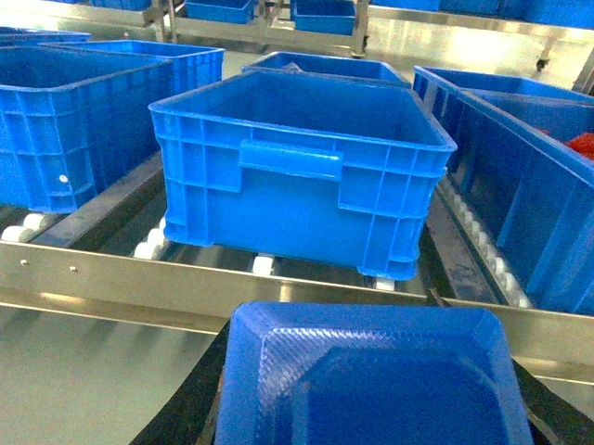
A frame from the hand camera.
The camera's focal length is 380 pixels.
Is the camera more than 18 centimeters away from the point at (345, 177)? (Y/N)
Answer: Y
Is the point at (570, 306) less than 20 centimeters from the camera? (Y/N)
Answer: N
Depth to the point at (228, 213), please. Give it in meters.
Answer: 0.437 meters
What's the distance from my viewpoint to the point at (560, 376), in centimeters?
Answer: 41.9 centimeters
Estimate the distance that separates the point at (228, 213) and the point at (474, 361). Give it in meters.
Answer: 0.395 meters
